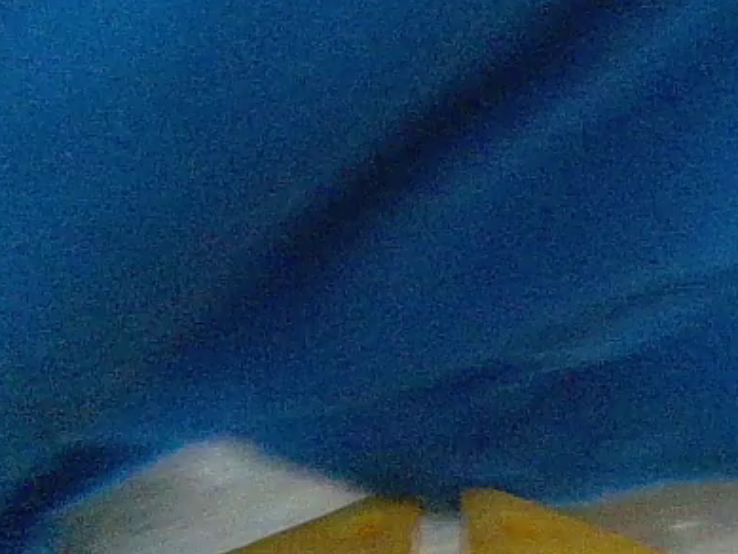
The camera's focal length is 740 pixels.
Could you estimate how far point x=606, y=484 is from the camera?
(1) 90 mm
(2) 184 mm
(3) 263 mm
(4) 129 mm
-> (1) 90 mm
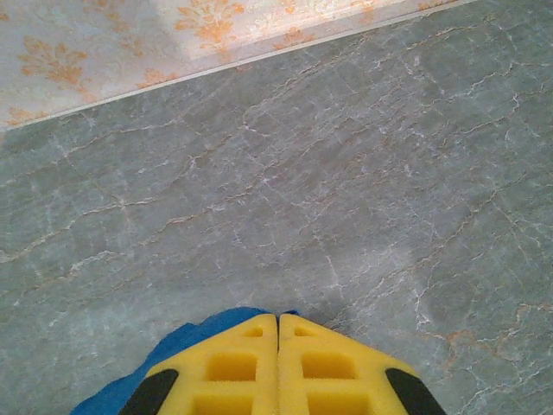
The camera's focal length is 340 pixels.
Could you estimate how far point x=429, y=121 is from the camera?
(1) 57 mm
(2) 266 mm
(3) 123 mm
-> (2) 266 mm
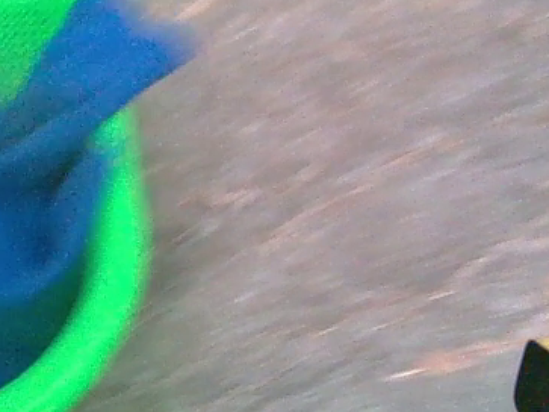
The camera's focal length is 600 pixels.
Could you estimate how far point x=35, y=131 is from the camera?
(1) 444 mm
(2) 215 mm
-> (2) 215 mm
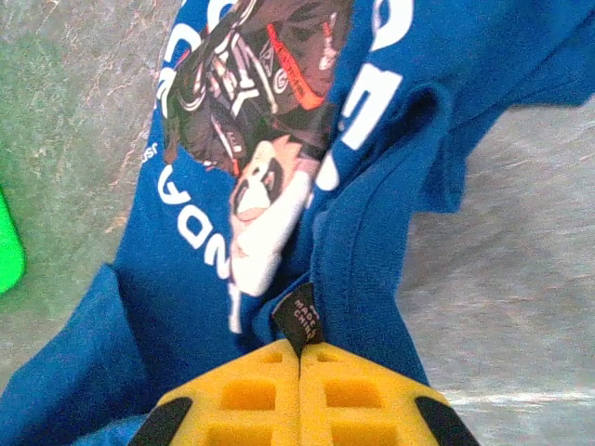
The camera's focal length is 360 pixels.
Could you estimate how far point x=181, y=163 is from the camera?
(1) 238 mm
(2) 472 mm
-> (1) 238 mm
